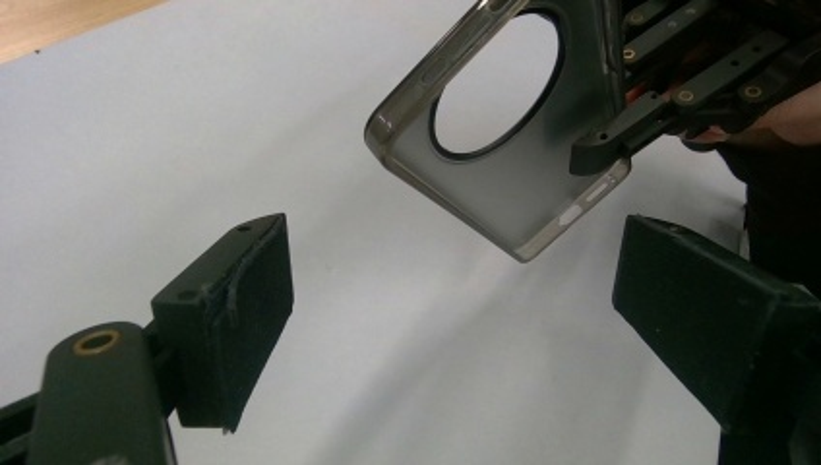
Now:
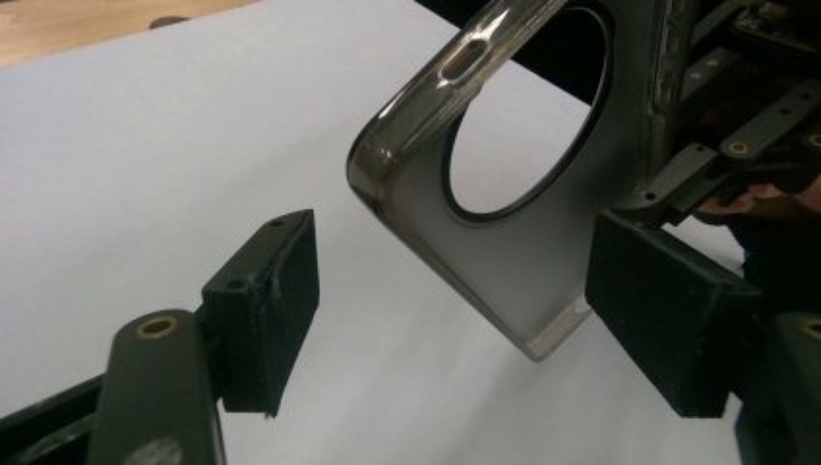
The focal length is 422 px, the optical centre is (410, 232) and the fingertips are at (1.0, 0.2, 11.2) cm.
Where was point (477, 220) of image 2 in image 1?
[463, 158]
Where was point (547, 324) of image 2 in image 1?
[535, 233]
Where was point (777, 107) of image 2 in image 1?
[730, 58]
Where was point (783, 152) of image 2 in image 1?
[726, 99]
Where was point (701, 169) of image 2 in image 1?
[650, 115]
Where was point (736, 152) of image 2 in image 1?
[683, 99]
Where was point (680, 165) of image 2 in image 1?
[634, 110]
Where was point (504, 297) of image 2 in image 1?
[494, 215]
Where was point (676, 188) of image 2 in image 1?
[625, 131]
